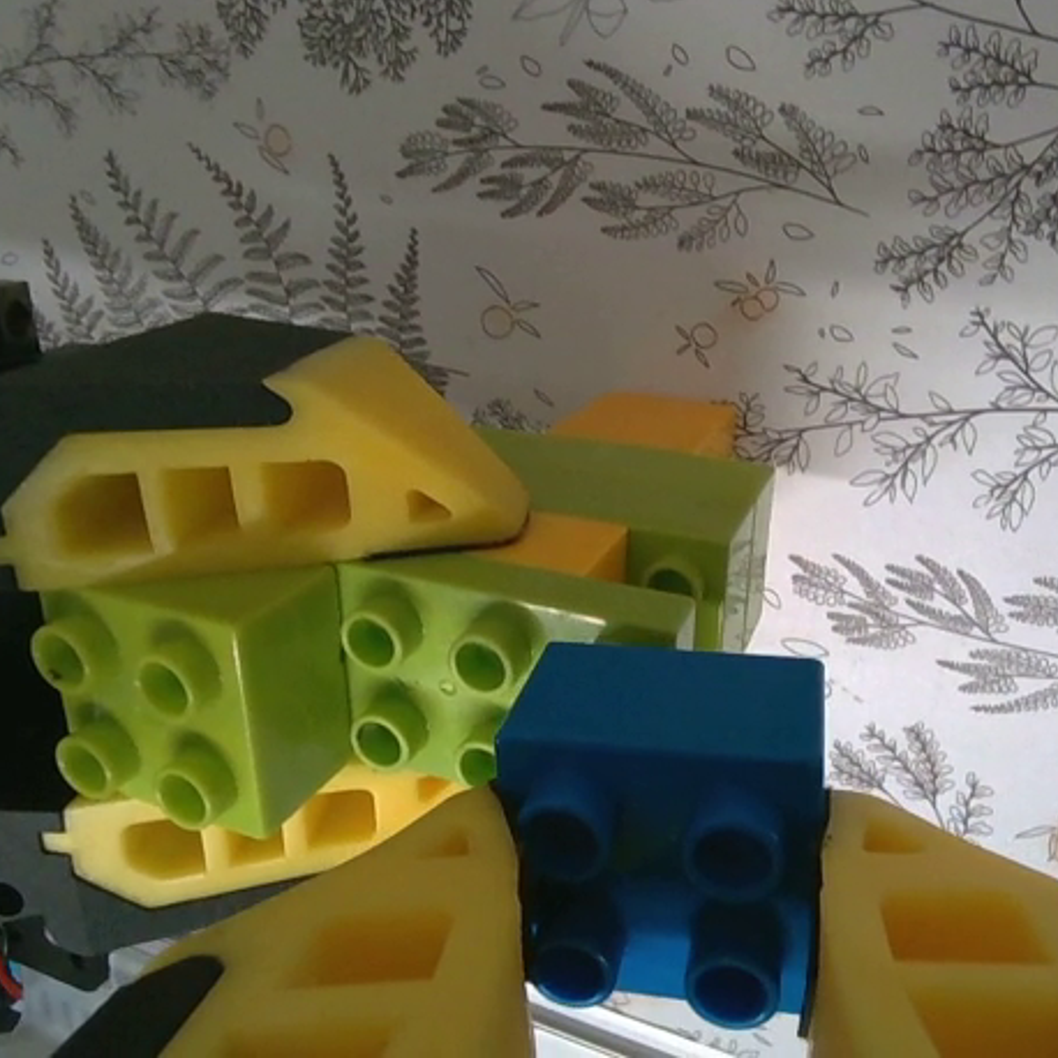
Prompt: Dragging both straight at the camera, does the lime brick at (691, 509) reach it before the blue brick at (661, 770)?
Response: no

Prompt: Suppose one were moved onto the camera's line of sight to the other, both keeping their distances. Which of the lime brick at (691, 509) or the blue brick at (661, 770) would do the blocking?
Response: the blue brick

Prompt: If the image is covered over from the top downward, is the lime brick at (691, 509) hidden before the square lime-green brick at (199, 682)?
Response: yes

Prompt: Relative to the lime brick at (691, 509), is the camera's pointing error a rightward one?
Response: no

Prompt: If the square lime-green brick at (199, 682) and the lime brick at (691, 509) exchange spots in this image, where does the lime brick at (691, 509) sit relative to the square lime-green brick at (199, 682), right or left?
Response: left

Prompt: Which way does the blue brick at (661, 770) slide in the picture if it's pulled toward the square lime-green brick at (199, 682), left or right?
Response: left

